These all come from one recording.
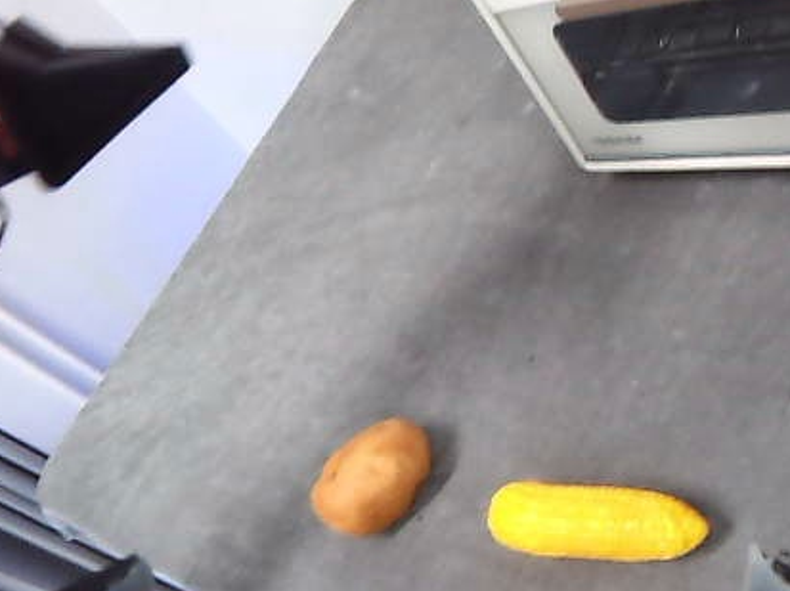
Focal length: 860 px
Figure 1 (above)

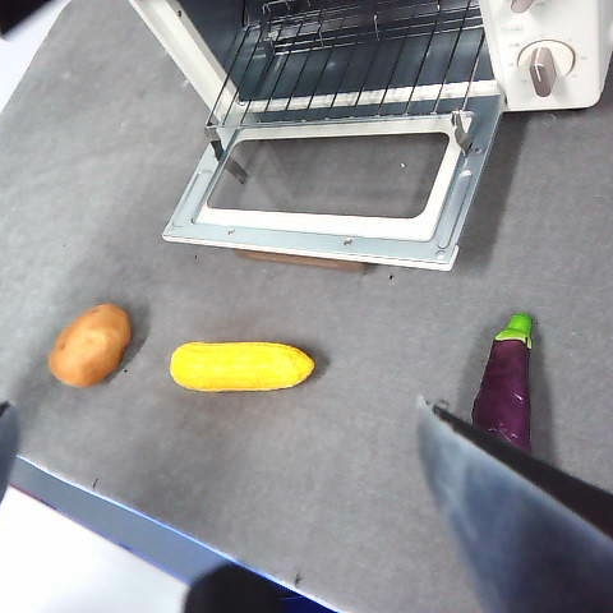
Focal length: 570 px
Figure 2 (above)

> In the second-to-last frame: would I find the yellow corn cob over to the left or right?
right
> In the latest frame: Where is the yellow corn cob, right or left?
left
